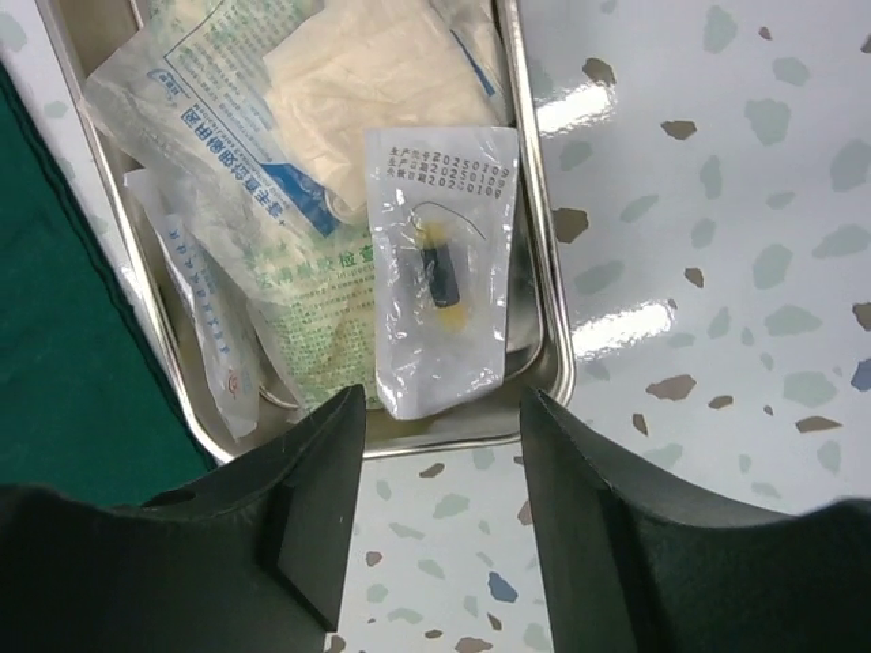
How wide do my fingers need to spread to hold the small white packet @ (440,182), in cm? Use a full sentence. The breadth of the small white packet @ (440,182) is about 5.0 centimetres.
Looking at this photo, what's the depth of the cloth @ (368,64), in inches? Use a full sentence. The estimated depth of the cloth @ (368,64) from the camera is 6.9 inches.
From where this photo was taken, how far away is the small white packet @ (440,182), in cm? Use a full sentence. The small white packet @ (440,182) is at a depth of 18.8 centimetres.
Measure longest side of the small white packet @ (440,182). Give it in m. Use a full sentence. The actual length of the small white packet @ (440,182) is close to 0.110 metres.
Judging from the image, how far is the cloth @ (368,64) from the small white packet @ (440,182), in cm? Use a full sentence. The vector from the cloth @ (368,64) to the small white packet @ (440,182) has a length of 4.5 centimetres.
